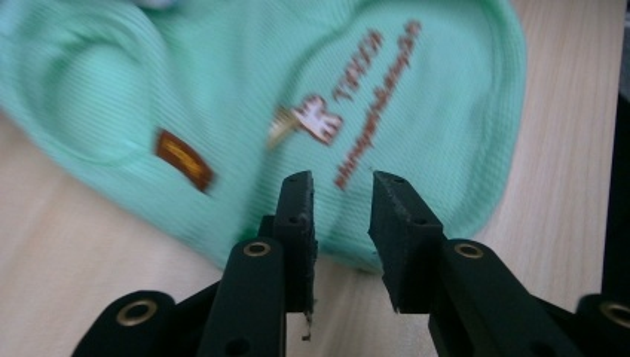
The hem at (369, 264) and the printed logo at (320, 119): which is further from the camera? the printed logo
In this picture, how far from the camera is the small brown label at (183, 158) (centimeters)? 13.3 centimeters
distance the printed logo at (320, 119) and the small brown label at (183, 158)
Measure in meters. 0.063 meters
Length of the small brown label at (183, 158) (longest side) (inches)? 1.1 inches
